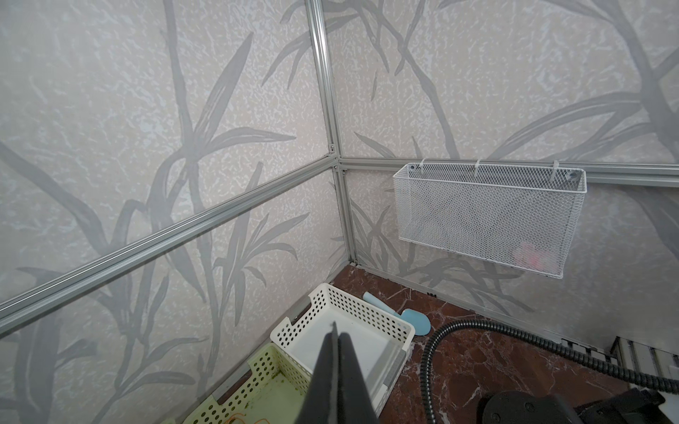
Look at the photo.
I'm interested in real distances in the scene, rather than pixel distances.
The spot at pixel (236, 267) and the spot at pixel (223, 56) sit about 0.458m from each other.
The scene depth at the spot at pixel (457, 295) is 0.752m.
From the viewpoint of this photo, the spot at pixel (74, 333) is 0.397m away.
